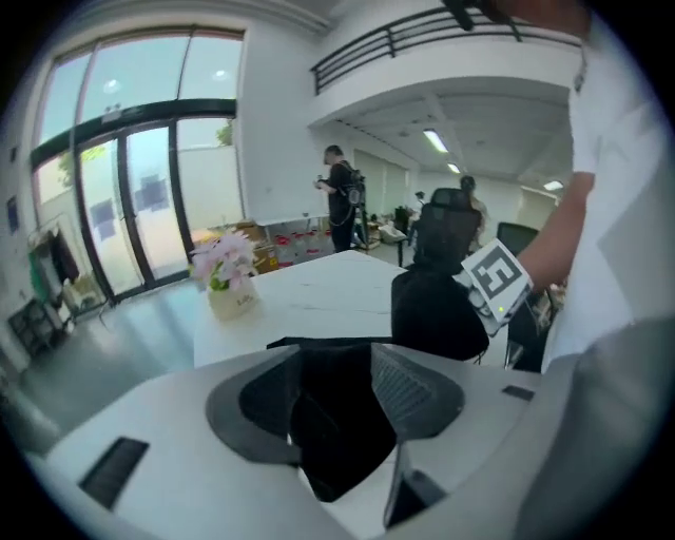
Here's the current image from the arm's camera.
The estimated depth of the surface at column 211, row 148 from the camera is 1.68 metres.
In this image, the depth of the surface at column 269, row 148 is roughly 2.04 metres.
When the surface at column 311, row 210 and the surface at column 261, row 186 are compared by distance to the camera, the closer is the surface at column 261, row 186.
In camera coordinates, the surface at column 215, row 166 has a depth of 1.82 metres.
The distance between the lens and the surface at column 235, row 151 is 1.92 metres.
The surface at column 444, row 201 has a depth from the camera of 1.12 metres.
The surface at column 211, row 148 and the surface at column 311, row 210 are 1.98 metres apart.
